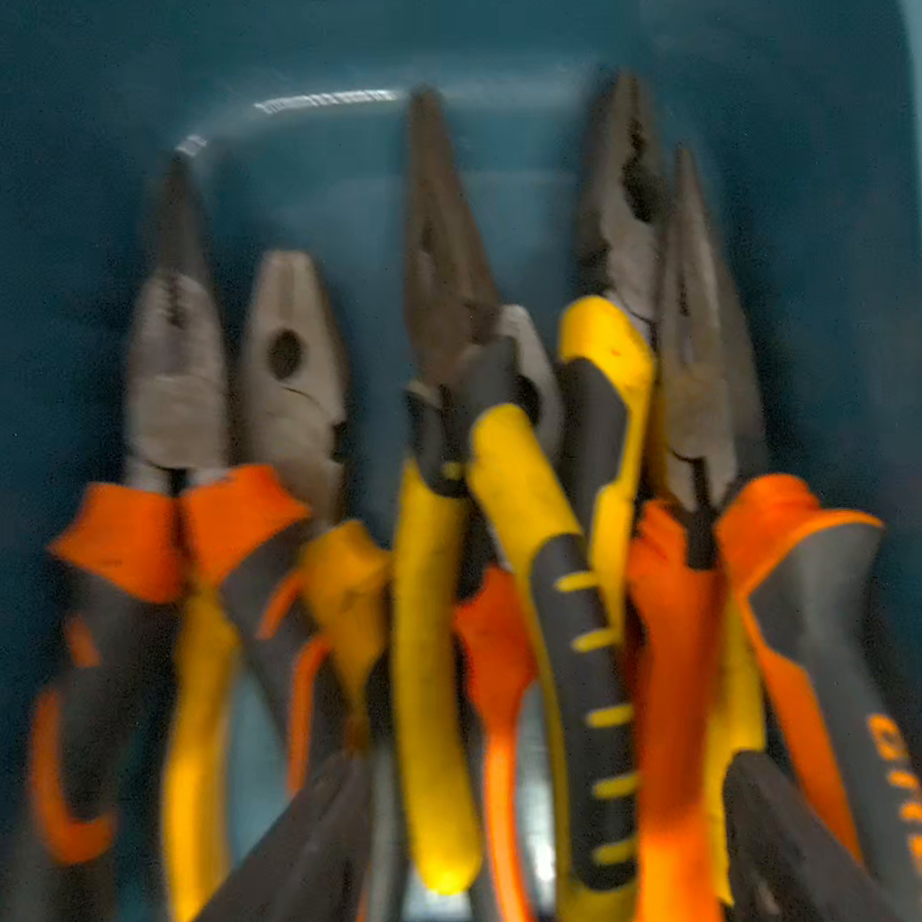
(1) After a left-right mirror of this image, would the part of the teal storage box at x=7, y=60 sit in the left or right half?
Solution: right
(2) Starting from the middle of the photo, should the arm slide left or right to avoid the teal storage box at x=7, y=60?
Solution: right
